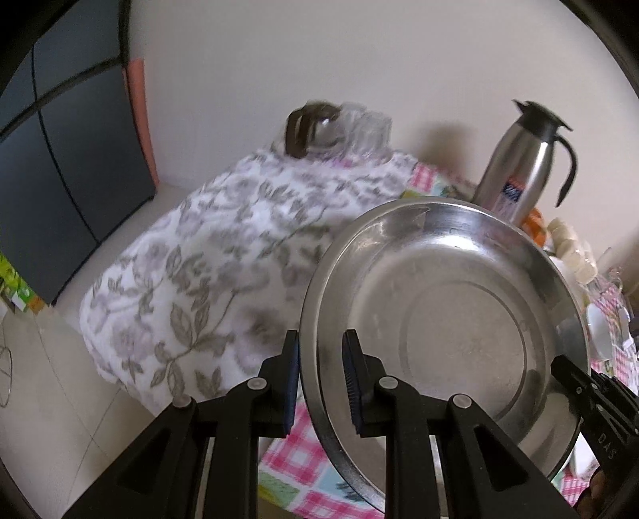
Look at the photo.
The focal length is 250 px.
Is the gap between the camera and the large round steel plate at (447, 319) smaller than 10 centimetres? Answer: No
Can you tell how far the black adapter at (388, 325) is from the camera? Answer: The camera can't see the black adapter from here.
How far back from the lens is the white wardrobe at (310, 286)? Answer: I don't see any white wardrobe in this image.
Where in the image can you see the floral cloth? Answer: (200, 280)
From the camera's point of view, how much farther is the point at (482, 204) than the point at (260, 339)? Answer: Approximately 15.3 centimetres
